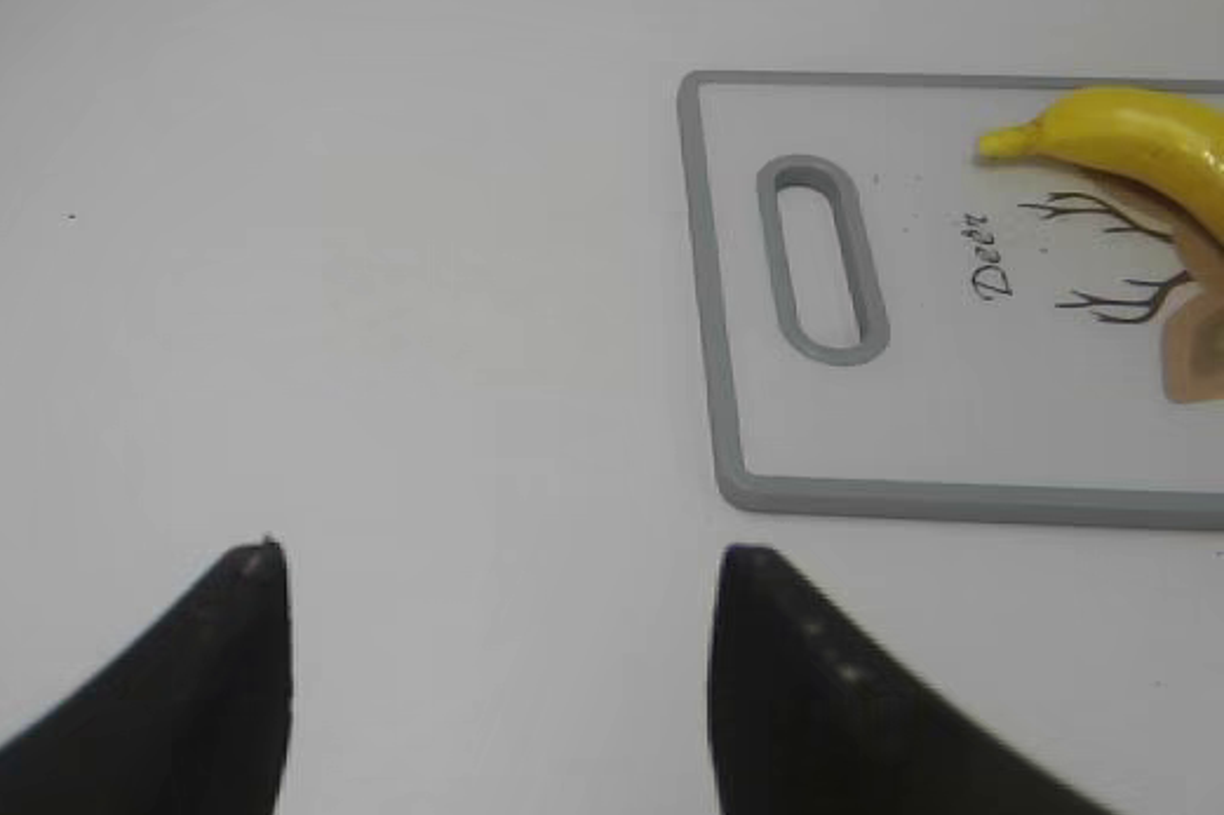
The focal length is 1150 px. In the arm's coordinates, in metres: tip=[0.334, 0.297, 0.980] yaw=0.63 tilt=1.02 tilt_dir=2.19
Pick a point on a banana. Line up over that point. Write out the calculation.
Banana: at (1159, 139)
Spot straight below the gripper: below the image
Offset right in the image ≈ 0.265 m
Offset up in the image ≈ 0.293 m
Image right, in the arm's axes = (cos(yaw), sin(yaw)) = (cos(0.63), sin(0.63)) = (0.808, 0.589)
Image up, in the arm's axes = (-sin(yaw), cos(yaw)) = (-0.589, 0.808)
Move = offset right × image right + offset up × image up = 0.265 × (0.808, 0.589) + 0.293 × (-0.589, 0.808) = (0.042, 0.393) m
Goal = tip + move = (0.334, 0.297) + (0.042, 0.393) = (0.376, 0.690) m
Distance to move = √(0.042² + 0.393²) = 0.395 m
Lined up before moving (within 0.02 m)? 0.395 ≥ 0.02, so no
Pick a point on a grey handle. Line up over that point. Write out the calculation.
Grey handle: at (809, 172)
Spot straight below the gripper: below the image
Offset right in the image ≈ 0.139 m
Offset up in the image ≈ 0.304 m
Image right, in the arm's axes = (cos(yaw), sin(yaw)) = (cos(0.63), sin(0.63)) = (0.808, 0.589)
Image up, in the arm's axes = (-sin(yaw), cos(yaw)) = (-0.589, 0.808)
Move = offset right × image right + offset up × image up = 0.139 × (0.808, 0.589) + 0.304 × (-0.589, 0.808) = (-0.067, 0.328) m
Goal = tip + move = (0.334, 0.297) + (-0.067, 0.328) = (0.267, 0.625) m
Distance to move = √((-0.067)² + 0.328²) = 0.335 m
Lined up before moving (within 0.02 m)? 0.335 ≥ 0.02, so no
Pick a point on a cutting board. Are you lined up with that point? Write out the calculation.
Cutting board: at (950, 337)
Spot straight below the gripper: below the image
Offset right in the image ≈ 0.174 m
Offset up in the image ≈ 0.215 m
Image right, in the arm's axes = (cos(yaw), sin(yaw)) = (cos(0.63), sin(0.63)) = (0.808, 0.589)
Image up, in the arm's axes = (-sin(yaw), cos(yaw)) = (-0.589, 0.808)
Move = offset right × image right + offset up × image up = 0.174 × (0.808, 0.589) + 0.215 × (-0.589, 0.808) = (0.014, 0.276) m
Goal = tip + move = (0.334, 0.297) + (0.014, 0.276) = (0.348, 0.573) m
Distance to move = √(0.014² + 0.276²) = 0.276 m
Lined up (within 0.02 m)? 0.276 ≥ 0.02, so no
